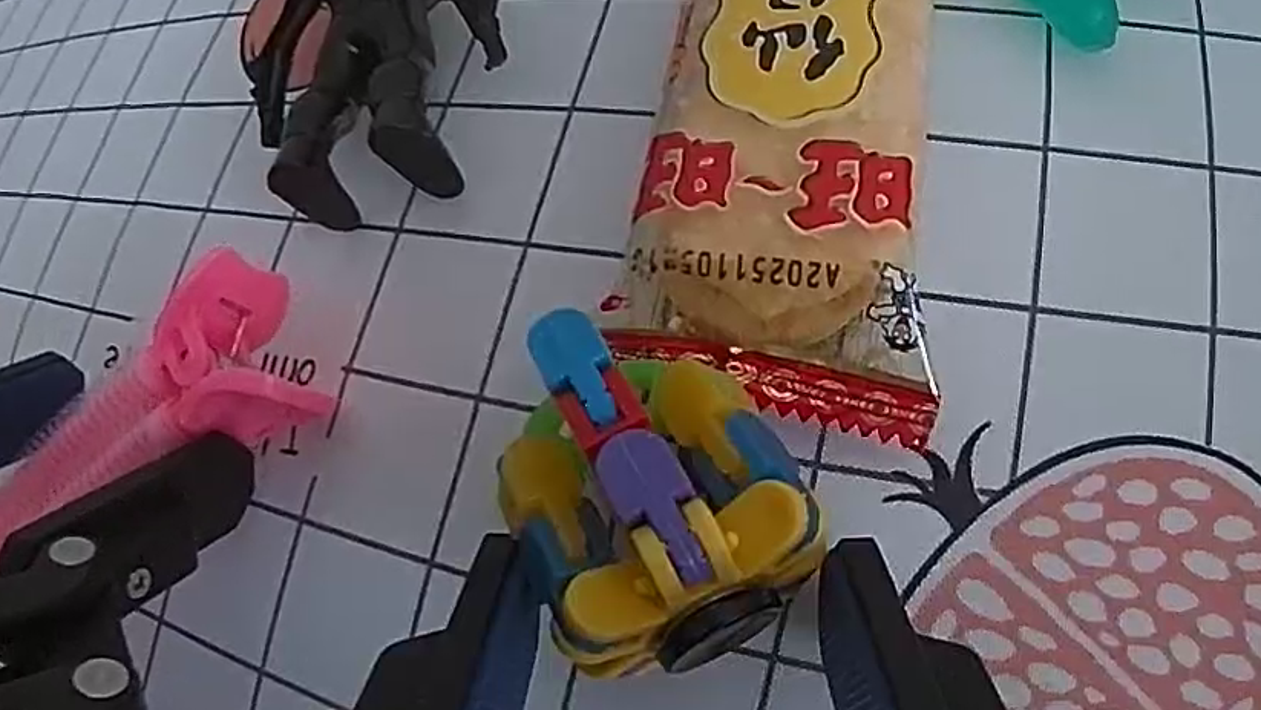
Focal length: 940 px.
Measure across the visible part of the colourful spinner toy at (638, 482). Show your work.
Actual span ≈ 3.6 cm
Endpoints: (516, 533), (769, 429)
Apparent span = √((769 − 516)² + (533 − 429)²) = 274 px
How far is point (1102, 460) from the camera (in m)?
0.126
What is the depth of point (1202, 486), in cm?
12.0
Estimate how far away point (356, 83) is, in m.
0.188
